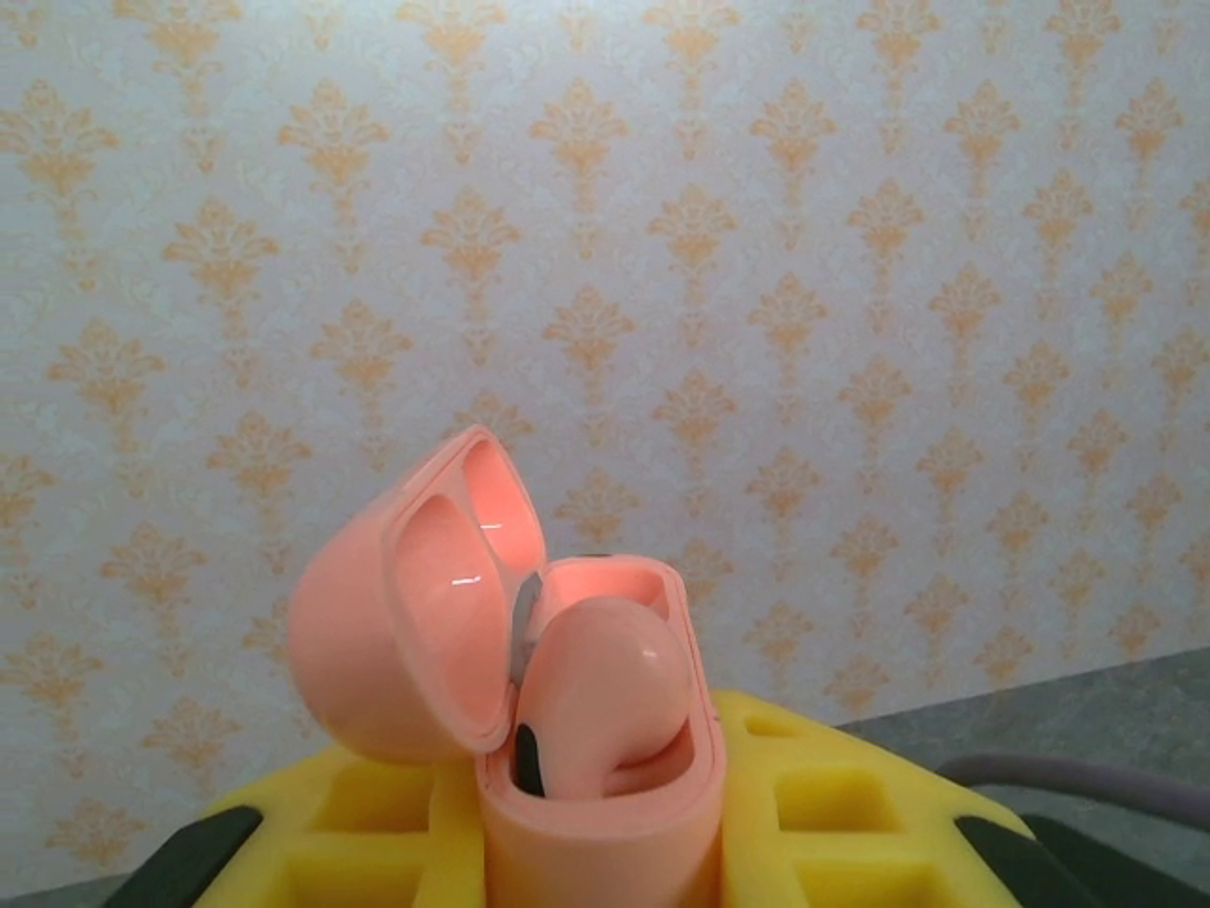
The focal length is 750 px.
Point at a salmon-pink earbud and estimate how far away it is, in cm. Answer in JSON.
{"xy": [607, 689], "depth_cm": 6.3}
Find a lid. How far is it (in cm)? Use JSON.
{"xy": [405, 657], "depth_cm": 5.5}
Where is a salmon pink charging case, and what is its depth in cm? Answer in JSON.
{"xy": [375, 680], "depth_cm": 5.6}
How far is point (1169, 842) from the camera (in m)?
0.495
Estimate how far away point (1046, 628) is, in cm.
65.4
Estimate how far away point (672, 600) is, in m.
0.094
